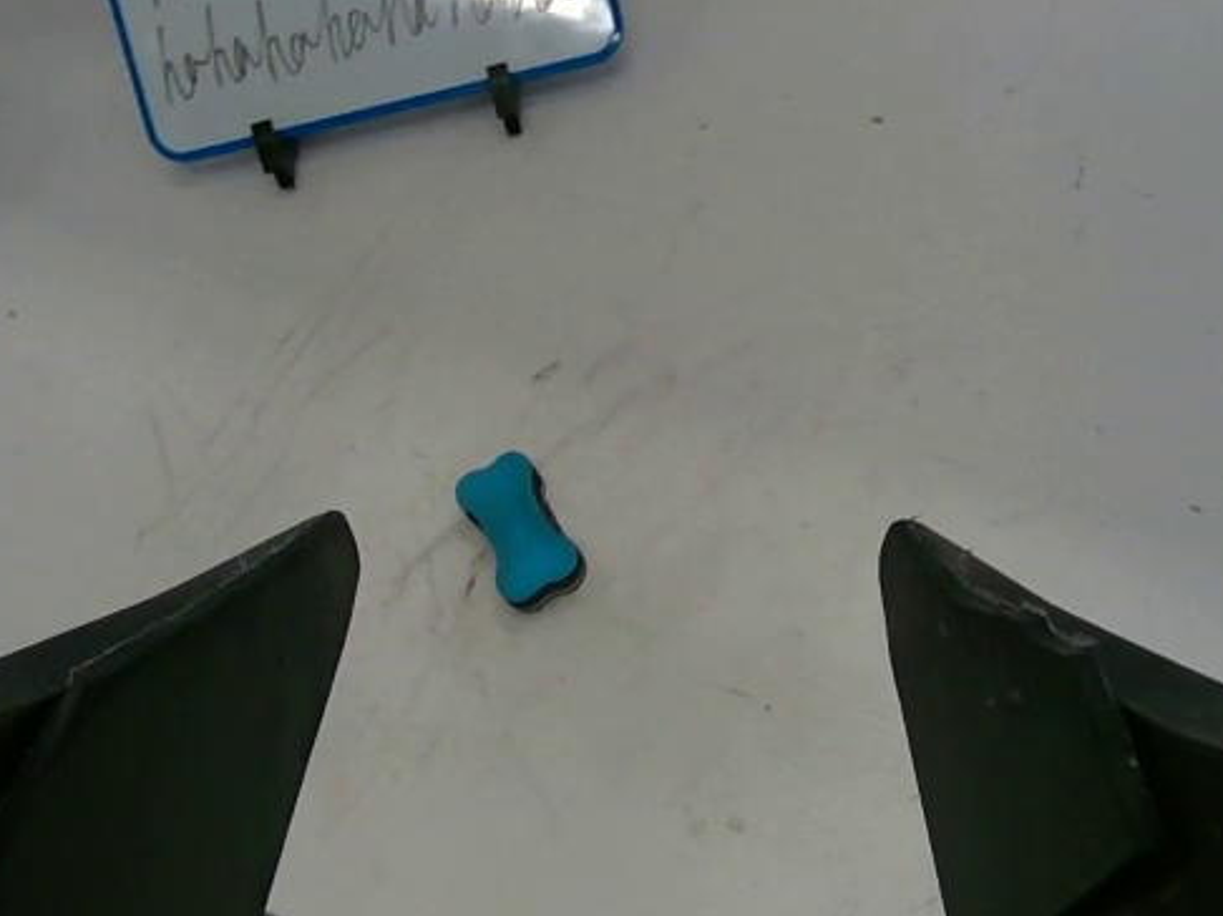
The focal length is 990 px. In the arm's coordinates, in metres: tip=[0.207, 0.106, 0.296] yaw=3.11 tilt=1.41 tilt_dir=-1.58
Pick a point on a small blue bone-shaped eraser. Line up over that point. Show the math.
Small blue bone-shaped eraser: at (502, 497)
Spot straight below the gripper: (769, 823)
Gap right in the image ≈ -0.115 m
Gap up in the image ≈ 0.141 m
Image right, in the arm's axes = (cos(yaw), sin(yaw)) = (cos(3.11), sin(3.11)) = (-1.000, 0.032)
Image up, in the arm's axes = (-sin(yaw), cos(yaw)) = (-0.032, -1.000)
Move = gap right × image right + gap up × image up = -0.115 × (-1.000, 0.032) + 0.141 × (-0.032, -1.000) = (0.110, -0.145) m
Target = tip + move = (0.207, 0.106) + (0.110, -0.145) = (0.317, -0.039) m
Length of the move = √(0.110² + (-0.145)²) = 0.182 m
Already lined up (within 0.02 m)? 0.182 ≥ 0.02, so no
